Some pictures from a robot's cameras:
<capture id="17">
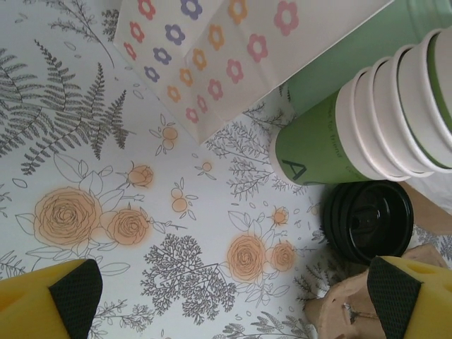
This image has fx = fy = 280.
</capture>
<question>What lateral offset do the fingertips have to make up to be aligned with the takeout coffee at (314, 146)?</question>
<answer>right by 7.0 cm</answer>
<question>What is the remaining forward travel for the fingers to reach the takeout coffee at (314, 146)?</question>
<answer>about 14.6 cm</answer>
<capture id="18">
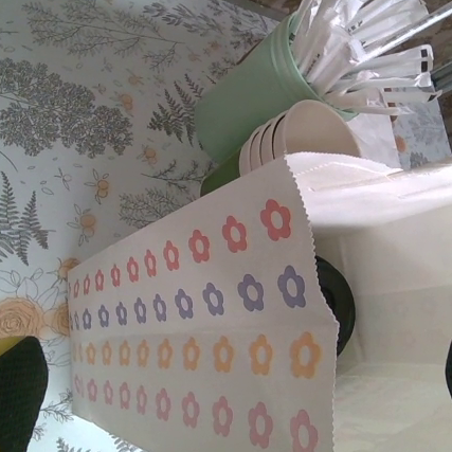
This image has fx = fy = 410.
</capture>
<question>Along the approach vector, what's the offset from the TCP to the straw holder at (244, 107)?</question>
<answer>about 32.1 cm</answer>
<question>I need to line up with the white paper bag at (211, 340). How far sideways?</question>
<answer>left by 1.2 cm</answer>
